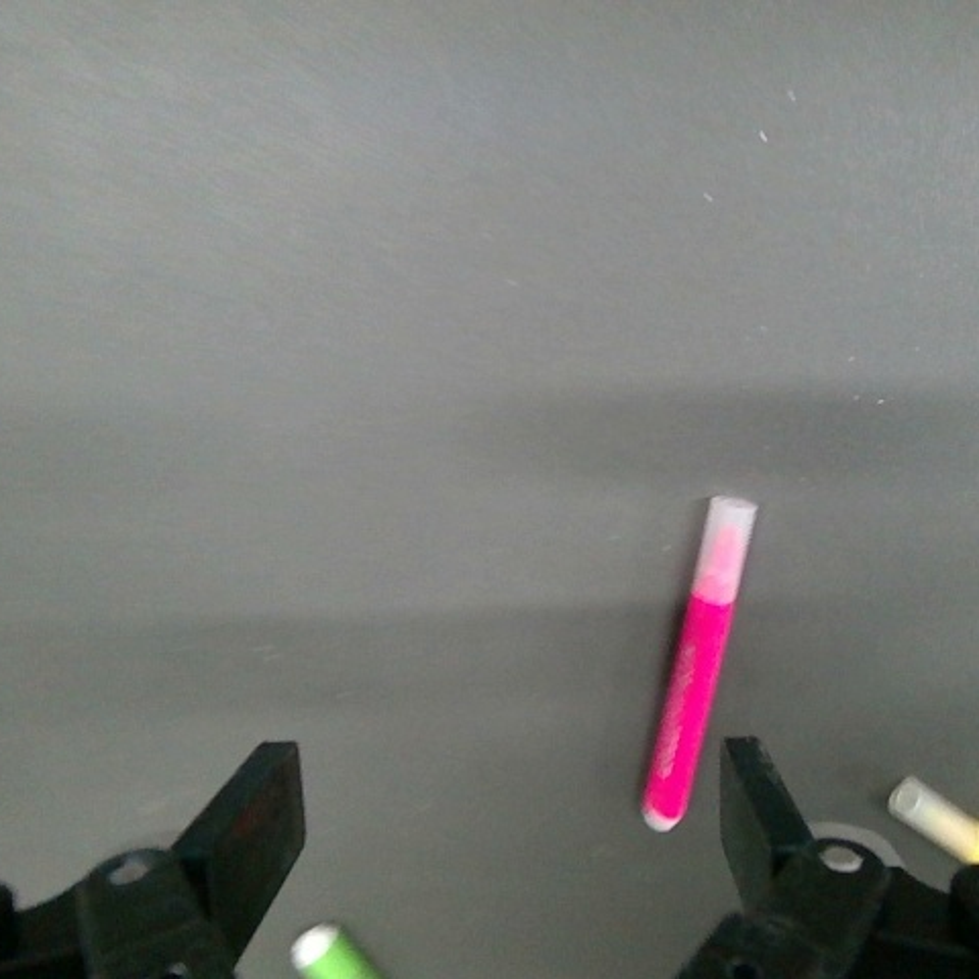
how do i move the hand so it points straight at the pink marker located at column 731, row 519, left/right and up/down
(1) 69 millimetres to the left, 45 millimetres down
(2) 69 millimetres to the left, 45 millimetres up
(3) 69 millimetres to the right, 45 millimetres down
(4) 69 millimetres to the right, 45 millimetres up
(4)

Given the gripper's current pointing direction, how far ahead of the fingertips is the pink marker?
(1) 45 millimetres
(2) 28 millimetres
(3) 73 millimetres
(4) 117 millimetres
(4)

